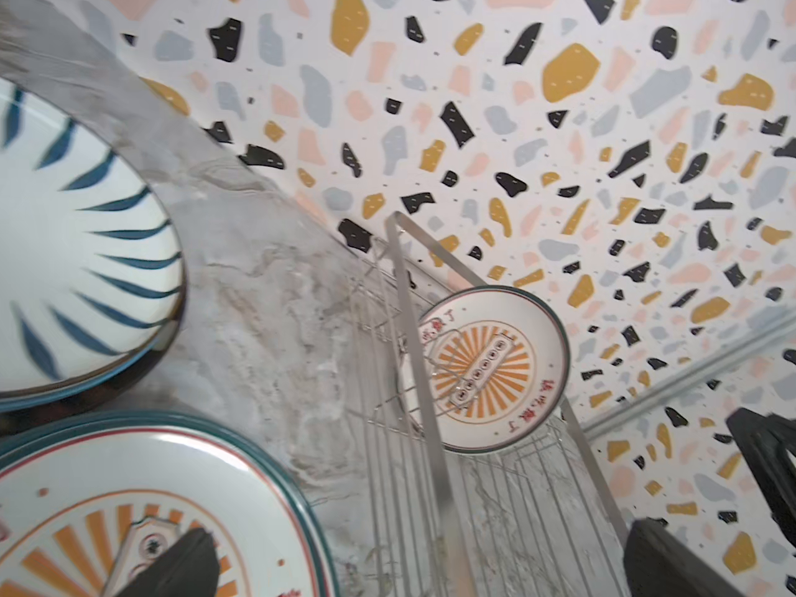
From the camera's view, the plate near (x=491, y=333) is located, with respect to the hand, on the right.
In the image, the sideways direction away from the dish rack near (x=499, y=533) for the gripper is left.
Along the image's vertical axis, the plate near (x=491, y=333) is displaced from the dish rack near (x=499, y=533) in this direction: up.
